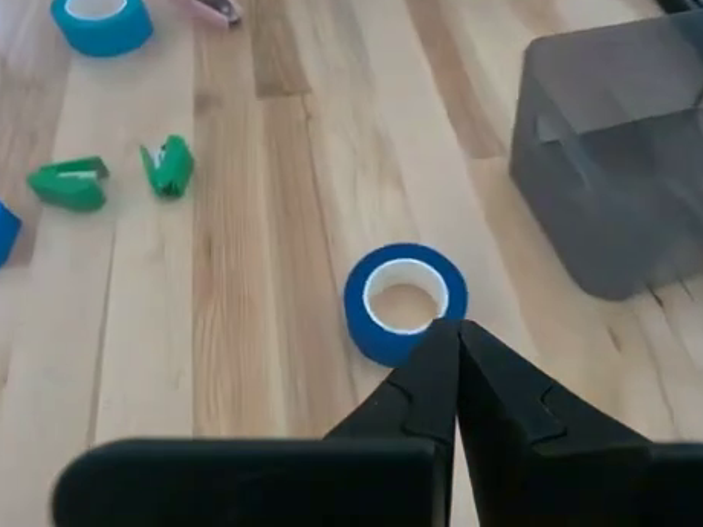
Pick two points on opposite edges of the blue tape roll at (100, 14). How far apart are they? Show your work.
Actual size ~ 5.9 cm
Opposite edges: (61, 32), (142, 4)
Size in pixels = sqrt((142 - 61)**2 + (32 - 4)**2) = 86 px
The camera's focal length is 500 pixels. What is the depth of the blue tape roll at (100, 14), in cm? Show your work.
Distance from the camera = focal length * actual size / size in pixels = 500 * 5.9 / 86 = 34.3 cm
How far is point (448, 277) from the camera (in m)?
0.26
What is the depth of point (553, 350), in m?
0.27
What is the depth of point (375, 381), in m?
0.25
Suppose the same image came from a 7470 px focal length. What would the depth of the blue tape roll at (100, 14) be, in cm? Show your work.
Distance from the camera = focal length * actual size / size in pixels = 7470 * 5.9 / 86 = 512.5 cm
